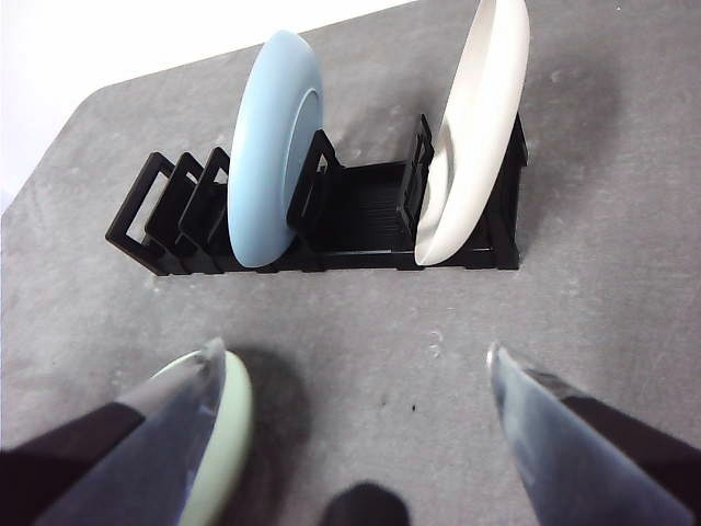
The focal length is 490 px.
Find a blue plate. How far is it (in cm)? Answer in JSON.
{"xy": [275, 147], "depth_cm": 33.9}
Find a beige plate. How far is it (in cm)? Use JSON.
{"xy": [470, 132], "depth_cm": 26.6}
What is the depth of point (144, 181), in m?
0.547
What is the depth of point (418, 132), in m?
0.402
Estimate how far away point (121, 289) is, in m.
0.581
